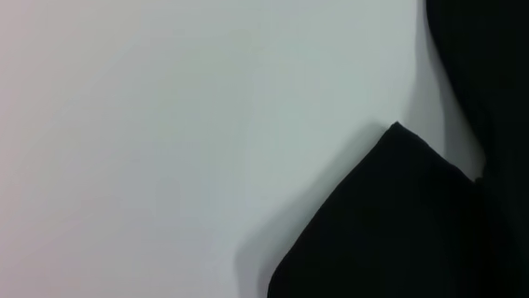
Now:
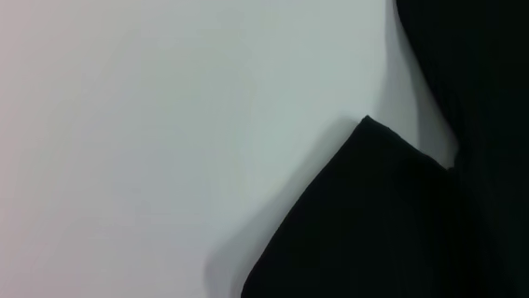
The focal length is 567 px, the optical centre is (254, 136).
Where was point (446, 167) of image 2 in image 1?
[472, 178]
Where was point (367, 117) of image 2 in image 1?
[396, 123]
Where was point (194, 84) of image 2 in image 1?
[229, 79]
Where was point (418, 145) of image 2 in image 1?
[445, 154]
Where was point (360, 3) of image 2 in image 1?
[392, 13]
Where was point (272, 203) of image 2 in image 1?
[302, 199]
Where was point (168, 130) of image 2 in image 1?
[203, 121]
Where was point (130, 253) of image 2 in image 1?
[162, 237]
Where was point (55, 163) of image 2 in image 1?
[93, 144]
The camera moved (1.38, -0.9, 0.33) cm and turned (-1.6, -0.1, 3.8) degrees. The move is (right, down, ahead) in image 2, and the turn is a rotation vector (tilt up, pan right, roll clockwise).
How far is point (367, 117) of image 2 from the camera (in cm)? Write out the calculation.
Same point in image 1: (396, 123)
Lens distortion: small
Without the rotation = (396, 123) rotated by (1.6, 0.1, -3.8) degrees = (396, 98)
Parallax in x = 396 - 367 = 29 px
Pixels from centre = 396 - 254 = 142 px
Depth = (focal length × move right - pixels from centre × move ahead) / parallax = (567 × 1.38 - 142 × 0.33) / 29 = (782.46 - 46.86) / 29 = 735.6 / 29 = 25.4 cm
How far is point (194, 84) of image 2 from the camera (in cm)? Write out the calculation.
Same point in image 1: (229, 79)
Lens distortion: small
Without the rotation = (229, 79) rotated by (1.6, 0.1, -3.8) degrees = (226, 65)
Parallax in x = 226 - 194 = 32 px
Pixels from centre = 226 - 254 = -28 px
Depth = (focal length × move right - pixels from centre × move ahead) / parallax = (567 × 1.38 - (-28) × 0.33) / 32 = (782.46 - (-9.24)) / 32 = 791.7 / 32 = 24.7 cm
